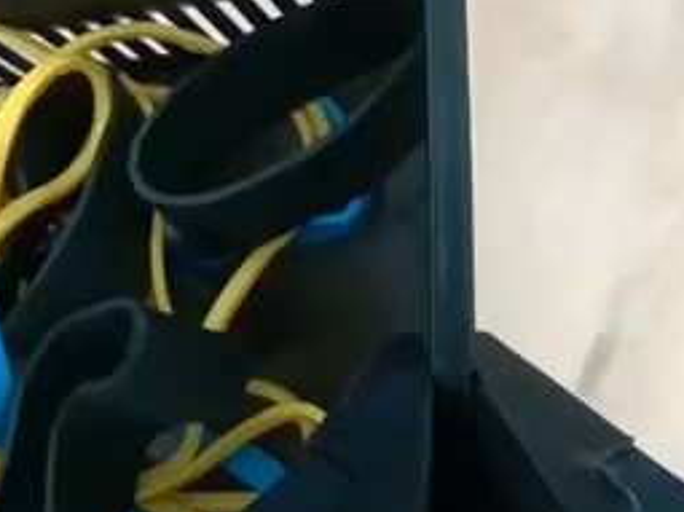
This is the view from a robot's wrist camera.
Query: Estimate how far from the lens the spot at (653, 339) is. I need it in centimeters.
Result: 23.9
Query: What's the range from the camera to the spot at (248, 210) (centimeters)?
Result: 13.4
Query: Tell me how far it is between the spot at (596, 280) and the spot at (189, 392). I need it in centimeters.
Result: 14.6
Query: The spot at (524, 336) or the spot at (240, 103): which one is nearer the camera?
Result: spot at (240, 103)
